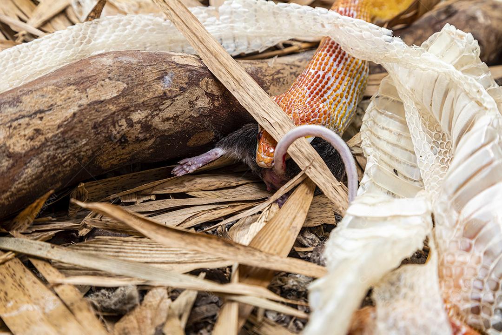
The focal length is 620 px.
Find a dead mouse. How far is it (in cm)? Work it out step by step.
Location: (276, 175)
Endpoints: (180, 161), (351, 155)
Apparent span = sqrt((351 - 180)**2 + (161 - 155)**2) = 171 px
Real span ~ 6.0 cm
Distance from the camera = focal length * real span / apparent span = 620 * 6.0 / 171 = 21.8 cm
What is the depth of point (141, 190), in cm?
21.5
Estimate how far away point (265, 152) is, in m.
0.206
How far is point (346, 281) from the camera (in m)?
0.144
